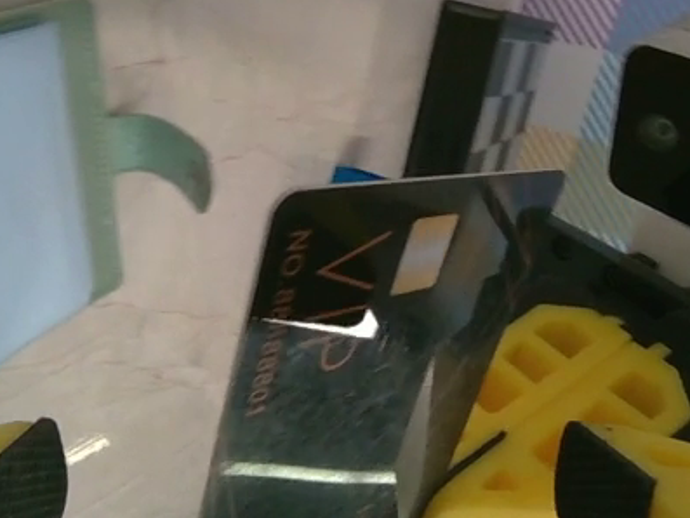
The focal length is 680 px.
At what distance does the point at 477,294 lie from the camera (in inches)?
4.03

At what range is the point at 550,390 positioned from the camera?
14.5 centimetres

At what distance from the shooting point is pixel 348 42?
35.0cm

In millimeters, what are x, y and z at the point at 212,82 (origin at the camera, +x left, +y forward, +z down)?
(52, 261, -69)

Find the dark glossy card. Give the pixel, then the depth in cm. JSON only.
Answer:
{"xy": [358, 390], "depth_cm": 9.8}

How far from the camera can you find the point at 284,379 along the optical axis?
0.090 meters

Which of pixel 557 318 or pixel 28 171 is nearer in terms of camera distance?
pixel 557 318

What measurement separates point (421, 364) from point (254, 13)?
20.7 centimetres

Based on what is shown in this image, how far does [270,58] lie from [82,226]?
115 mm

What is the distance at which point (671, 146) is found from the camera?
0.156 meters

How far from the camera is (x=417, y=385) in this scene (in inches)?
4.15

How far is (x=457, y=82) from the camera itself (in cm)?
46.0

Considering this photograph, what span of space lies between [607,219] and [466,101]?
0.934 ft

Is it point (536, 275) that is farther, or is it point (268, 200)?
point (268, 200)

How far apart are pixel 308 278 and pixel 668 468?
45 millimetres

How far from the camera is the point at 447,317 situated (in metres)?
0.101

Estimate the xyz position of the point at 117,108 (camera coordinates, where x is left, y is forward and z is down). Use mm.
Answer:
(76, 221, -50)

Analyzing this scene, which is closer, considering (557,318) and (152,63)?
(557,318)
